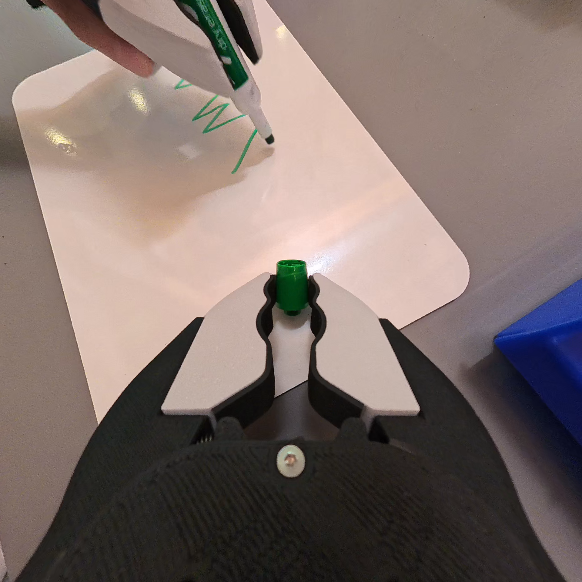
**Question:** Which one is less deep in the scene, the spot at (560, 115) or the spot at (152, 5)?
**Answer:** The spot at (152, 5), I think.

**Question:** If I'm looking through this camera, how far away is the spot at (471, 174), in inches?
**Answer:** 6.4 inches from the camera.

**Question:** What depth does the camera see the spot at (240, 281) at, in inches?
**Answer:** Its depth is about 6.0 inches.

**Question:** The spot at (518, 249) — depth, in inches?
**Answer:** Roughly 5.8 inches.

**Question:** Depth reading at the spot at (11, 272), in inches?
**Answer:** It's 6.4 inches away.

**Question:** In the actual world, the spot at (11, 272) is how far from the spot at (240, 281), in inches?
**Answer:** 6.1 inches

**Question:** I want to know how far the spot at (471, 174) is from the spot at (76, 381). In inches, please.
**Answer:** Around 11.0 inches, point to point.

